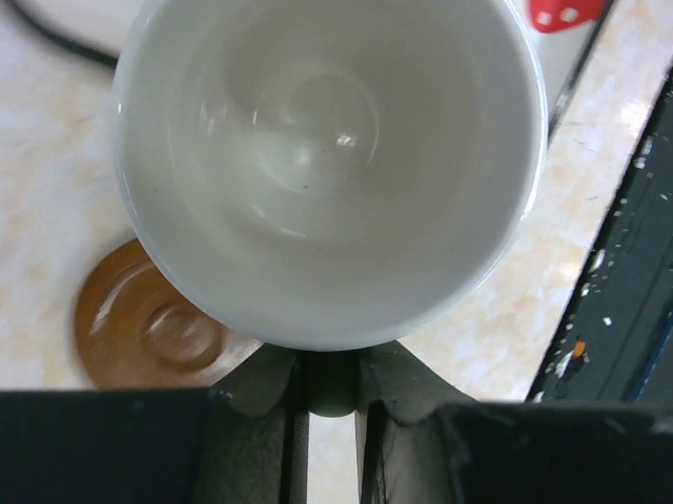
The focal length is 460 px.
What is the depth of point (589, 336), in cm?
27.1
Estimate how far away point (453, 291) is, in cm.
9.1
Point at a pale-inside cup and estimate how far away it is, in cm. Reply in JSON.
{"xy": [266, 158], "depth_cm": 11.9}
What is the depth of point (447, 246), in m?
0.10
